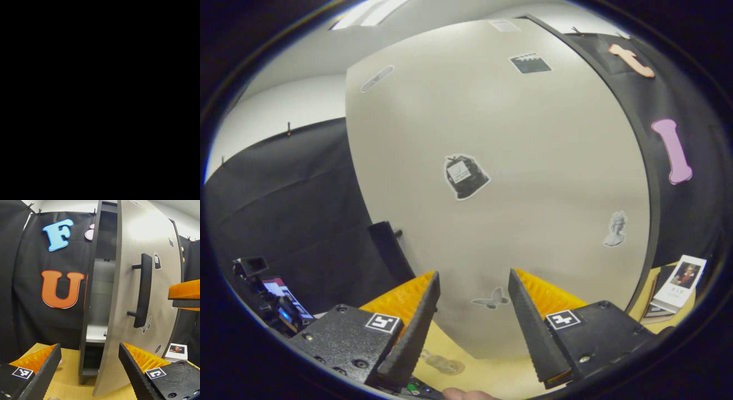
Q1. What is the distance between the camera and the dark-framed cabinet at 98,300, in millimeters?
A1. 598 millimetres

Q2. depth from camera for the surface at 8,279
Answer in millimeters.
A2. 624 millimetres

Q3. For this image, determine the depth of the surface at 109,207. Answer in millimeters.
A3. 319 millimetres

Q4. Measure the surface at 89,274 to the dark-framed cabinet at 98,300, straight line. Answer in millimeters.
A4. 295 millimetres

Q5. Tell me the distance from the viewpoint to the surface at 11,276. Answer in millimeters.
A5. 640 millimetres

